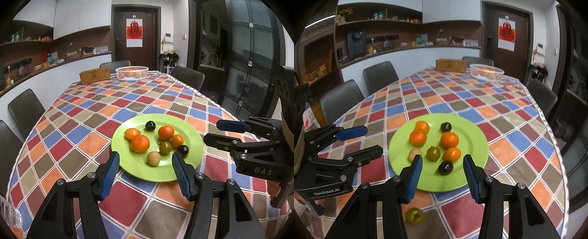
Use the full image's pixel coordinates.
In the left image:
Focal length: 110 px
the pale tan fruit near column 153, row 158 observed depth	210 mm
straight-line distance the largest near column 140, row 143 to the checked tablecloth near column 88, row 103	376 mm
the largest near column 140, row 143 width estimate	37 mm
sensor-to-green plate near column 193, row 139 distance	263 mm
